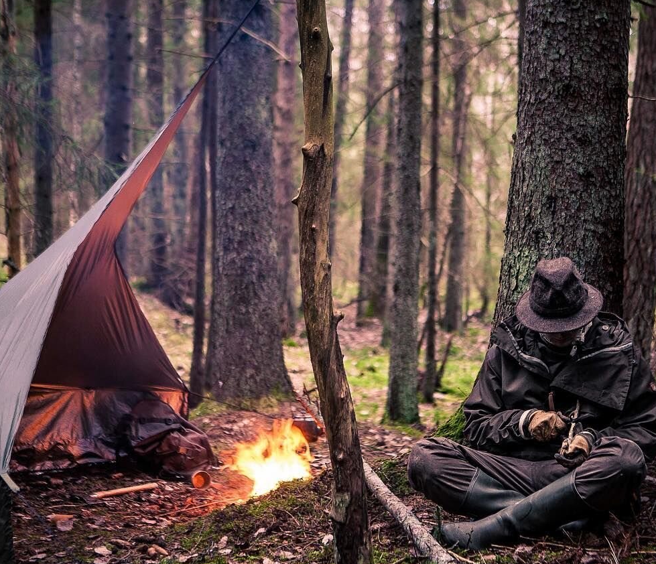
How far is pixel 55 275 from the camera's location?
14.0 ft

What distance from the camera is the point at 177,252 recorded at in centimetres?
1640

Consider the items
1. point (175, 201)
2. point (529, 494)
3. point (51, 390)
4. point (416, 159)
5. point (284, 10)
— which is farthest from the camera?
point (175, 201)

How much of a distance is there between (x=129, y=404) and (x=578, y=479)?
4.12 m

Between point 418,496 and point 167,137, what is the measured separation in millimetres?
3176

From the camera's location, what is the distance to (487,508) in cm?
337

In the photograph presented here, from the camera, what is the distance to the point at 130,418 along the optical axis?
576 cm

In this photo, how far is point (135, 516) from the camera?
452cm

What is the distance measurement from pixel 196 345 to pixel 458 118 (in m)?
5.56

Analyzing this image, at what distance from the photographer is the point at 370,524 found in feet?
12.0

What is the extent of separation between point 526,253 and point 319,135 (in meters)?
1.90

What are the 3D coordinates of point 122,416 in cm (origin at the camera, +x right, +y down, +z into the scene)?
(-183, 120, 581)

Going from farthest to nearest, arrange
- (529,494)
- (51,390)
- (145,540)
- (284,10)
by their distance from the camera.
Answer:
(284,10) > (51,390) > (145,540) > (529,494)

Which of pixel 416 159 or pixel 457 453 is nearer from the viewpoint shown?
pixel 457 453

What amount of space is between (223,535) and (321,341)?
1.82 metres

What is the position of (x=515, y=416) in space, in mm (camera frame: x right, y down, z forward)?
(962, 689, 3396)

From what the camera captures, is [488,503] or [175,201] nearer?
[488,503]

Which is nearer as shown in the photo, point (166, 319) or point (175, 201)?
point (166, 319)

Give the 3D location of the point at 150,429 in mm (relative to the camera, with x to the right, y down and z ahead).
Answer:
(-1517, 1256, 5600)

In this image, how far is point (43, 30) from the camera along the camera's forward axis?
7.27 metres

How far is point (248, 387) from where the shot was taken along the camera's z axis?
23.4 feet

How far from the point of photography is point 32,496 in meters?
4.67

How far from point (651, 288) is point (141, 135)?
15.3 meters
